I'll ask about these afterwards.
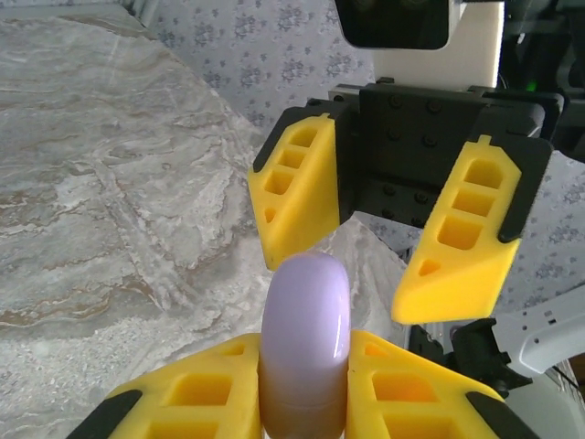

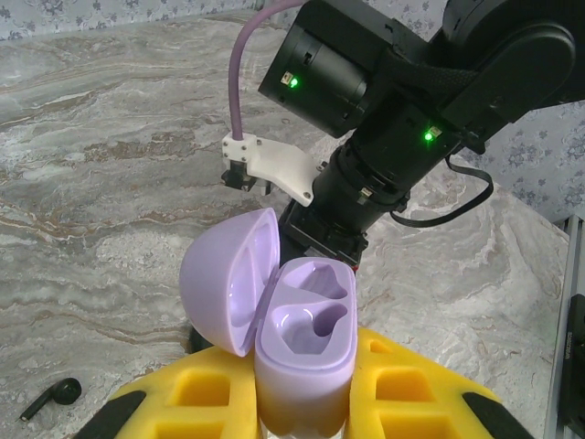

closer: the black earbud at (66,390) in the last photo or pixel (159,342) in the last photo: black earbud at (66,390) in the last photo
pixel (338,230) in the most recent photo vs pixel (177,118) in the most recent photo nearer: pixel (338,230) in the most recent photo
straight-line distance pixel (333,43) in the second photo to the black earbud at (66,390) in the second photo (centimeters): 26.6
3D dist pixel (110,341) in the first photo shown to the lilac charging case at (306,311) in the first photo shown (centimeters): 29.9
